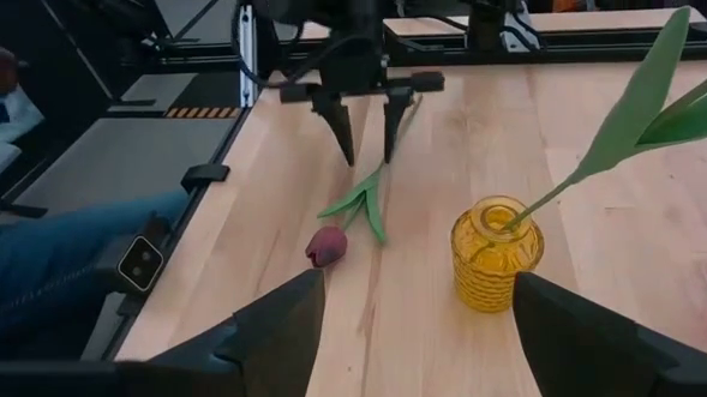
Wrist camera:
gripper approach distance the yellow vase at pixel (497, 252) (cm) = 16.5
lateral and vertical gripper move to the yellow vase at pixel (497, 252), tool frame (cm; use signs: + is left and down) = [-7.1, 7.0]
